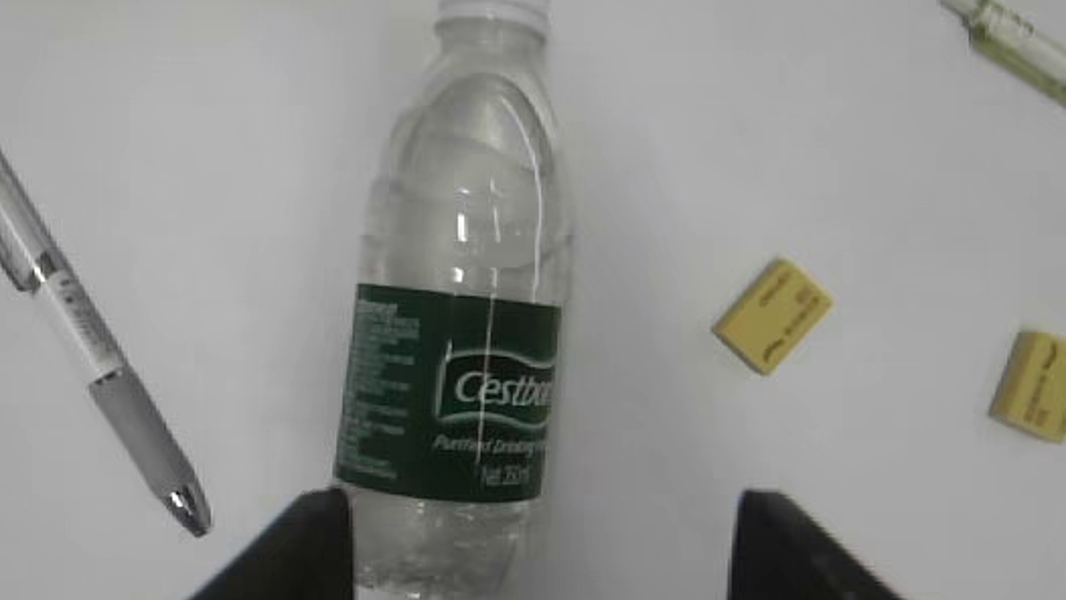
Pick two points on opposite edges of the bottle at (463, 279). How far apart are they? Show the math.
Actual size: about 5.6 cm
Endpoints: (362, 267), (567, 293)
Apparent size = sqrt((567 - 362)^2 + (293 - 267)^2) = 207 px
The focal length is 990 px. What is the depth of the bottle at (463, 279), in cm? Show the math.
Distance = focal length * actual size / apparent size = 990 * 5.6 / 207 = 26.8 cm
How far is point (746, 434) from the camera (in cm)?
31.9
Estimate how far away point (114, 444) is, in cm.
29.7
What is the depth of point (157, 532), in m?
0.298
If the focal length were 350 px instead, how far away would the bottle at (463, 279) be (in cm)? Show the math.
Distance = focal length * actual size / apparent size = 350 * 5.6 / 207 = 9.5 cm
